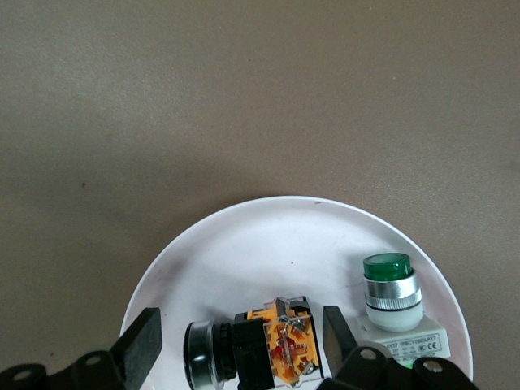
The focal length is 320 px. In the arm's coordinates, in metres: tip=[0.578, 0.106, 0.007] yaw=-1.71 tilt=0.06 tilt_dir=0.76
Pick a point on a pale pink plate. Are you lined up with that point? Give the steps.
Pale pink plate: at (244, 244)
Going straight down, the gripper lands at: (242, 317)
Gap right in the image ≈ 0.000 m
Gap up in the image ≈ 0.034 m
Image right, in the arm's axes = (cos(yaw), sin(yaw)) = (cos(-1.71), sin(-1.71)) = (-0.139, -0.990)
Image up, in the arm's axes = (-sin(yaw), cos(yaw)) = (0.990, -0.139)
Move = gap right × image right + gap up × image up = 0.000 × (-0.139, -0.990) + 0.034 × (0.990, -0.139) = (0.034, -0.005) m
Goal = tip + move = (0.578, 0.106) + (0.034, -0.005) = (0.612, 0.101) m
Length of the move = √(0.034² + (-0.005)²) = 0.034 m
Lined up (within 0.02 m)? 0.034 ≥ 0.02, so no
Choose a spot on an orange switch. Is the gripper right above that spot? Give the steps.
Orange switch: at (272, 350)
Going straight down, the gripper lands at: (242, 317)
Gap right in the image ≈ 0.016 m
Gap up in the image ≈ -0.010 m
Image right, in the arm's axes = (cos(yaw), sin(yaw)) = (cos(-1.71), sin(-1.71)) = (-0.139, -0.990)
Image up, in the arm's axes = (-sin(yaw), cos(yaw)) = (0.990, -0.139)
Move = gap right × image right + gap up × image up = 0.016 × (-0.139, -0.990) + (-0.010) × (0.990, -0.139) = (-0.012, -0.014) m
Goal = tip + move = (0.578, 0.106) + (-0.012, -0.014) = (0.566, 0.092) m
Length of the move = √((-0.012)² + (-0.014)²) = 0.018 m
Lined up (within 0.02 m)? 0.018 < 0.02, so yes
